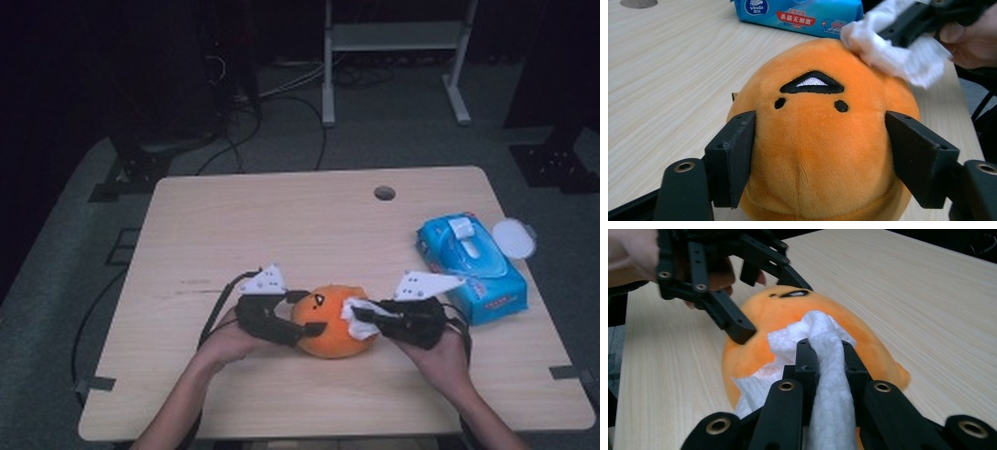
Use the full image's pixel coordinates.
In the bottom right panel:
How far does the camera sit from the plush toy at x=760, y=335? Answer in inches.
4.7 inches.

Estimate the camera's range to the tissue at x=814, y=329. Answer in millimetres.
Approximately 103 millimetres.

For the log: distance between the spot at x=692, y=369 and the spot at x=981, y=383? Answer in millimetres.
Approximately 306 millimetres.

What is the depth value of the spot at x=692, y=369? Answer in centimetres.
Roughly 22.9 centimetres from the viewpoint.

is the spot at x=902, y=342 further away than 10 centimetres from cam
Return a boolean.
true

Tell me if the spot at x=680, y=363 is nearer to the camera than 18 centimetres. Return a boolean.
false

